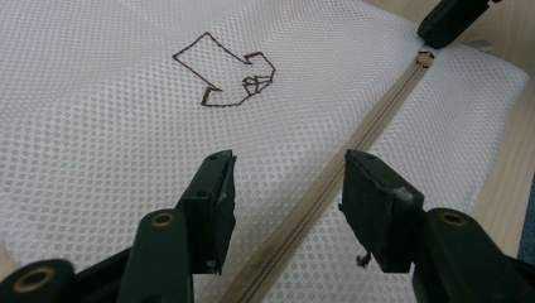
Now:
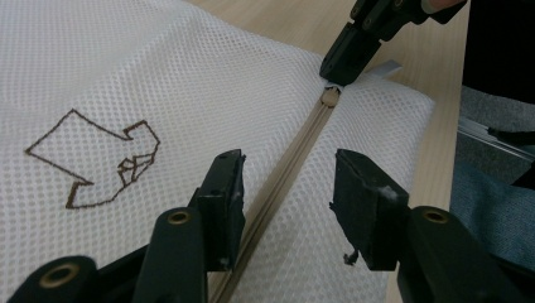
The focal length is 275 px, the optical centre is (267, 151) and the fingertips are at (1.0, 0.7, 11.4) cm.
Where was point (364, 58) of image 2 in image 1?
[469, 18]
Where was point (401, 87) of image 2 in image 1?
[496, 59]
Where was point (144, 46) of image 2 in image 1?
out of view
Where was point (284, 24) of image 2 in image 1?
out of view
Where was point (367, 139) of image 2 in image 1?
[457, 102]
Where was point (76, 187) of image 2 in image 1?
[209, 91]
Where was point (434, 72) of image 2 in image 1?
[527, 55]
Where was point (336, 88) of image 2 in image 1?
[430, 54]
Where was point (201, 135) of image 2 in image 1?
[308, 70]
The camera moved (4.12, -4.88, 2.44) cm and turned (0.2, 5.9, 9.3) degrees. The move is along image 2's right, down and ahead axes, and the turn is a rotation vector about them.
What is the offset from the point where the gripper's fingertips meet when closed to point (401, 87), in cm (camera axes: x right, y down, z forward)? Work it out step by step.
In image 1: (496, 59)
Lens distortion: small
Without the rotation = (496, 59) rotated by (-0.2, -5.9, -9.3) degrees = (436, 36)
Parallax in y = 36 - 87 = -51 px
Pixels from centre = 36 - 151 = -115 px
Depth = (focal length · move down - pixels from centre · move ahead) / parallax = (275 · (-4.88) - (-115) · 2.44) / (-51) = (-1342 - (-280.6)) / (-51) = -1061.4 / (-51) = 20.8 cm
Right of the camera = (x - centre x) · depth / focal length = (401 - 267) · 20.8 / 275 = 10.1 cm
Down from the camera = (y - centre y) · depth / focal length = (87 - 151) · 20.8 / 275 = -4.8 cm
Offset = (right, down, depth) - fingertips = (10.1, -4.8, 20.8) - (1.0, 0.7, 11.4) = (9.1, -5.5, 9.4) cm
If I closed now, would that point be between the fingertips? no
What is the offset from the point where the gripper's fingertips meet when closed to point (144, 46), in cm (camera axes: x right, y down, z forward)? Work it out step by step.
In image 1: out of view, so can't triangulate
Depth ≈ 20.1 cm
Right of the camera ≈ -9.1 cm
Down from the camera ≈ -7.8 cm
Offset = (right, down, depth) - fingertips = (-9.1, -7.8, 20.1) - (1.0, 0.7, 11.4) = (-10.1, -8.5, 8.7) cm
If I closed now, would that point be between the fingertips? no
